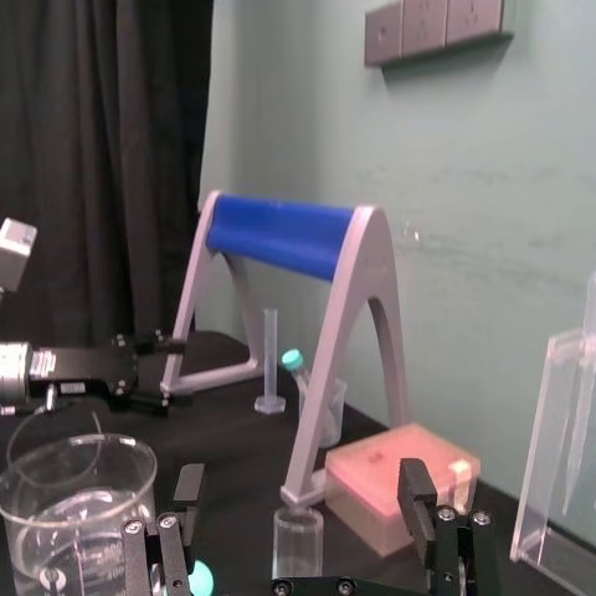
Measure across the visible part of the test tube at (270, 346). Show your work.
True size ≈ 13.6 cm
Edge pixels: (270, 309), (270, 414)
Size in pixels = 414 - 309 = 105 px
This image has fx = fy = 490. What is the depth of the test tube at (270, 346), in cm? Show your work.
Distance from the camera = focal length × true size / size in pixels = 490 × 13.6 / 105 = 63.5 cm
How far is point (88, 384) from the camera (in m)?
0.450
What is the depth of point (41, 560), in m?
0.266
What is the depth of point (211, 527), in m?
0.429
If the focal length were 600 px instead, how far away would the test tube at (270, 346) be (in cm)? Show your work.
Distance from the camera = focal length × true size / size in pixels = 600 × 13.6 / 105 = 77.7 cm
